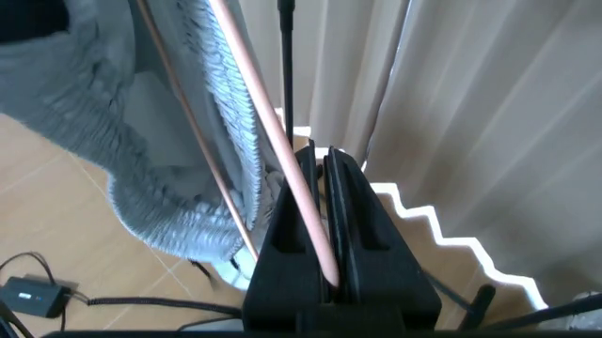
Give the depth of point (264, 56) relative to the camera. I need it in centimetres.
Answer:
104.9 cm
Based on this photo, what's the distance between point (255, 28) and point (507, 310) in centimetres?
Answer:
119.6 cm
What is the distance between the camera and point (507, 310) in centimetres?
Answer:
94.1 cm
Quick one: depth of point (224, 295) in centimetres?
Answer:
102.1 cm
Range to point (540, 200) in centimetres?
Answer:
79.0 cm
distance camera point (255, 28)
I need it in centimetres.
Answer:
99.2 cm
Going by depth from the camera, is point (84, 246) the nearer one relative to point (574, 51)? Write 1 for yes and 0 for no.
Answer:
0
